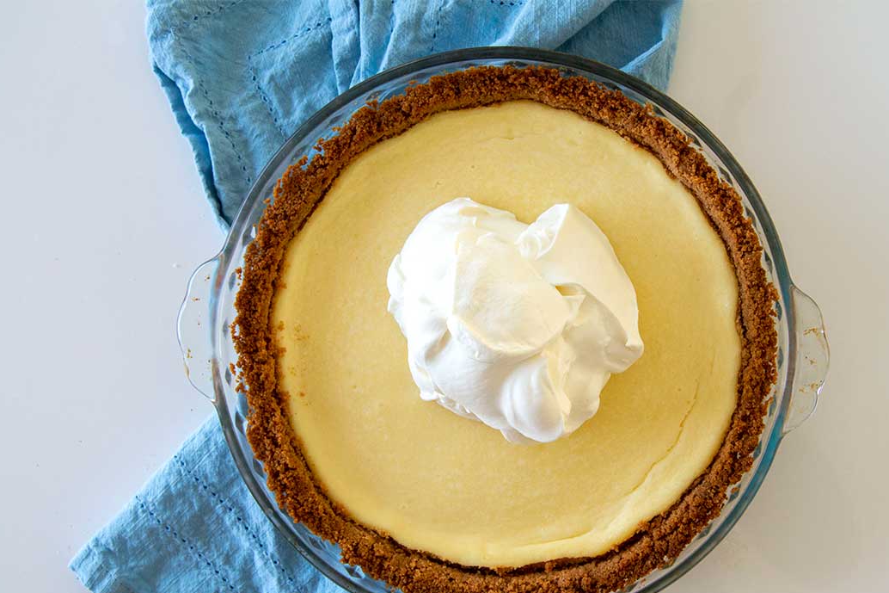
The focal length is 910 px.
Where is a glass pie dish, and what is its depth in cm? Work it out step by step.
Location: (235, 409)
Endpoints: (178, 331), (828, 357)
Size in the image = sqrt((828 - 178)**2 + (357 - 331)**2) = 651 px
Actual size ~ 28.5 cm
Depth = focal length * actual size / size in the image = 910 * 28.5 / 651 = 39.8 cm
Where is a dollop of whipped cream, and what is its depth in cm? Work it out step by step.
Location: (513, 316)
Endpoints: (404, 246), (609, 376)
Size in the image = sqrt((609 - 404)**2 + (376 - 246)**2) = 243 px
Actual size ~ 9.4 cm
Depth = focal length * actual size / size in the image = 910 * 9.4 / 243 = 35.2 cm
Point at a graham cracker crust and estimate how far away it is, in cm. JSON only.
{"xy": [426, 565], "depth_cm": 38.8}
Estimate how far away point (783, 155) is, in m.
0.439
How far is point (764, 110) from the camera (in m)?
0.439
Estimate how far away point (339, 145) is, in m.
0.386
